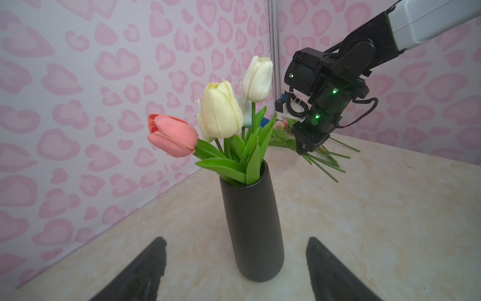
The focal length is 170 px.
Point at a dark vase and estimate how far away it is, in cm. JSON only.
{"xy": [249, 201], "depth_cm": 22.0}
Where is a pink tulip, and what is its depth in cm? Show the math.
Pixel: (172, 135)
Edges: (165, 151), (177, 118)
Span in pixels = √((177 - 165)² + (151 - 118)²) = 35 px
Physical span ≈ 2.9 cm
Distance = focal length × physical span / span in pixels = 170 × 2.9 / 35 = 14.1 cm
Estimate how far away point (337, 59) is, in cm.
27.0
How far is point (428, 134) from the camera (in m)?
0.514
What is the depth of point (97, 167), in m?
0.454
